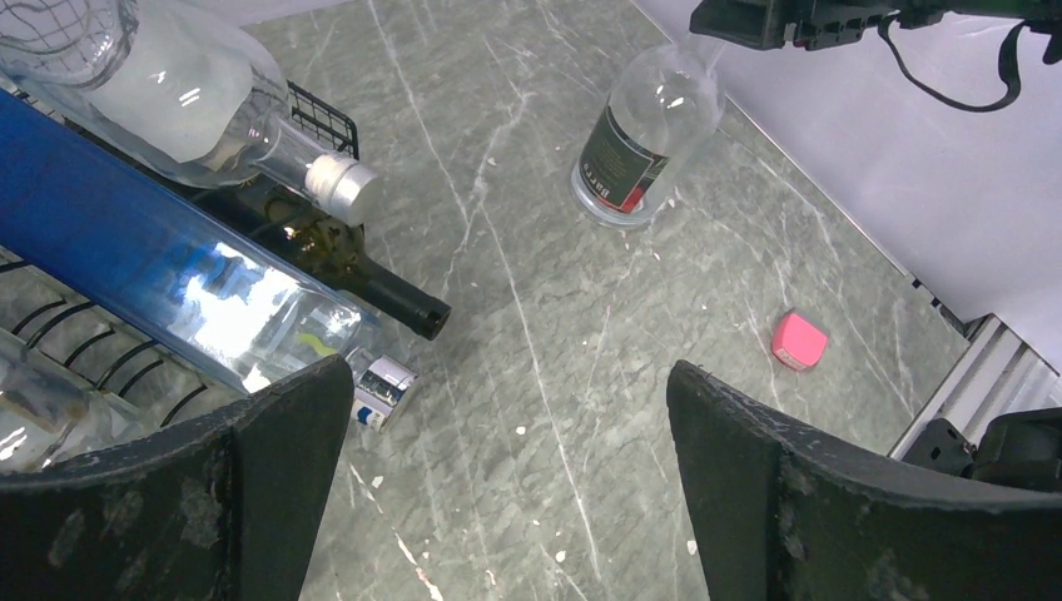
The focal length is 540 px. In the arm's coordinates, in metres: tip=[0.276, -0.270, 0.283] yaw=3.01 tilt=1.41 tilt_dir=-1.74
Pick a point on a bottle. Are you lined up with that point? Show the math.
Bottle: pixel (661, 113)
Spot straight below the gripper: (417, 512)
Gap right in the image ≈ 0.144 m
Gap up in the image ≈ 0.282 m
Image right, in the arm's axes = (cos(yaw), sin(yaw)) = (cos(3.01), sin(3.01)) = (-0.991, 0.131)
Image up, in the arm's axes = (-sin(yaw), cos(yaw)) = (-0.131, -0.991)
Move = gap right × image right + gap up × image up = 0.144 × (-0.991, 0.131) + 0.282 × (-0.131, -0.991) = (-0.180, -0.261) m
Goal = tip + move = (0.276, -0.270) + (-0.180, -0.261) = (0.096, -0.531) m
Length of the move = √((-0.180)² + (-0.261)²) = 0.317 m
Lined up (within 0.02 m)? 0.317 ≥ 0.02, so no
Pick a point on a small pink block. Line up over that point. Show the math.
Small pink block: pixel (798, 347)
Spot straight below the gripper: (417, 512)
Gap right in the image ≈ 0.335 m
Gap up in the image ≈ 0.160 m
Image right, in the arm's axes = (cos(yaw), sin(yaw)) = (cos(3.01), sin(3.01)) = (-0.991, 0.131)
Image up, in the arm's axes = (-sin(yaw), cos(yaw)) = (-0.131, -0.991)
Move = gap right × image right + gap up × image up = 0.335 × (-0.991, 0.131) + 0.160 × (-0.131, -0.991) = (-0.353, -0.115) m
Goal = tip + move = (0.276, -0.270) + (-0.353, -0.115) = (-0.077, -0.385) m
Length of the move = √((-0.353)² + (-0.115)²) = 0.371 m
Lined up already (within 0.02 m)? 0.371 ≥ 0.02, so no
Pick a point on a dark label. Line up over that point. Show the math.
Dark label: pixel (621, 168)
Spot straight below the gripper: (417, 512)
Gap right in the image ≈ 0.135 m
Gap up in the image ≈ 0.275 m
Image right, in the arm's axes = (cos(yaw), sin(yaw)) = (cos(3.01), sin(3.01)) = (-0.991, 0.131)
Image up, in the arm's axes = (-sin(yaw), cos(yaw)) = (-0.131, -0.991)
Move = gap right × image right + gap up × image up = 0.135 × (-0.991, 0.131) + 0.275 × (-0.131, -0.991) = (-0.170, -0.255) m
Goal = tip + move = (0.276, -0.270) + (-0.170, -0.255) = (0.106, -0.525) m
Length of the move = √((-0.170)² + (-0.255)²) = 0.306 m
Lined up already (within 0.02 m)? 0.306 ≥ 0.02, so no
